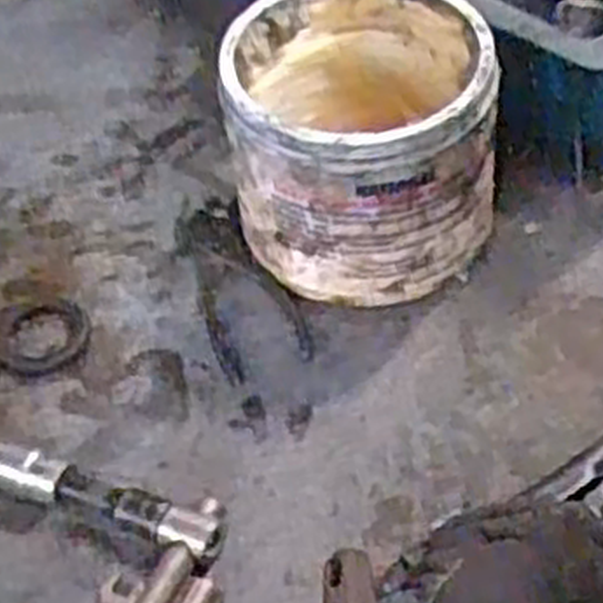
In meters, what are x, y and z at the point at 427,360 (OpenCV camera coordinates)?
(0.072, 0.034, 0.664)

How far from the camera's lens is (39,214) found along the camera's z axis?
77.9cm

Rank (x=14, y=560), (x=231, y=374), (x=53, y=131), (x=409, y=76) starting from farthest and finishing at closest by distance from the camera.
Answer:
(x=53, y=131)
(x=409, y=76)
(x=231, y=374)
(x=14, y=560)

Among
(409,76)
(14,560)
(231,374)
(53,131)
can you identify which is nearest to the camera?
(14,560)

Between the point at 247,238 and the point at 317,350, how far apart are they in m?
0.08

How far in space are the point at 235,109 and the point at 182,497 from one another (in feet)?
0.67

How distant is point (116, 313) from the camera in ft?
2.33

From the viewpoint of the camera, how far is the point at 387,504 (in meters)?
0.60

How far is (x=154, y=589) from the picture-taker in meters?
0.57

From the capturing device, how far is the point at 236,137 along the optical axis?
635 mm

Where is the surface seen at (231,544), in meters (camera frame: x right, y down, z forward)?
(-0.034, 0.120, 0.584)

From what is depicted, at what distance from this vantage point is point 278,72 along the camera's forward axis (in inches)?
28.31

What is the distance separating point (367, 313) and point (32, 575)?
0.757 feet

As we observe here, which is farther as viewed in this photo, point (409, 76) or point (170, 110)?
point (170, 110)

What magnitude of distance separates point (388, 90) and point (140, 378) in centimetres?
24.8

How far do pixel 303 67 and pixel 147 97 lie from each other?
15.8 cm

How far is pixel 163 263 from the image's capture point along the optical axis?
73.4 centimetres

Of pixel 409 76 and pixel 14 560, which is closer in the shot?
pixel 14 560

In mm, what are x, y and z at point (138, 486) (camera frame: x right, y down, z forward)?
(-83, 96, 616)

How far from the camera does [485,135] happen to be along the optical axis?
0.63 meters

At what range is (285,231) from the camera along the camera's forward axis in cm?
66.0

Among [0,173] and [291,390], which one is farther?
[0,173]

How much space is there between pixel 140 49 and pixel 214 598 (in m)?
0.45
